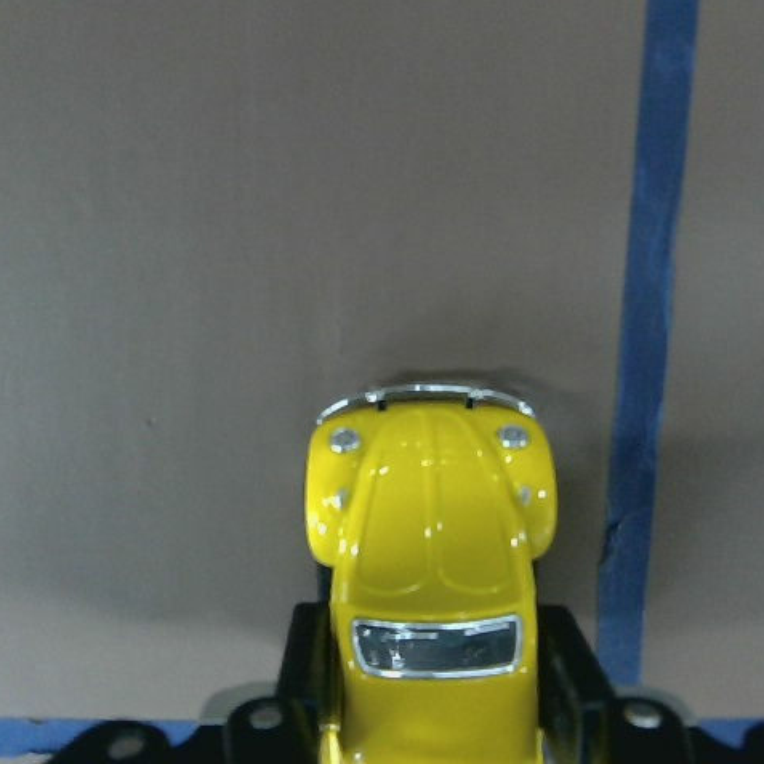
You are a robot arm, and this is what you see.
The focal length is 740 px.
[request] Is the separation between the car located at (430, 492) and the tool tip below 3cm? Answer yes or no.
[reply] no
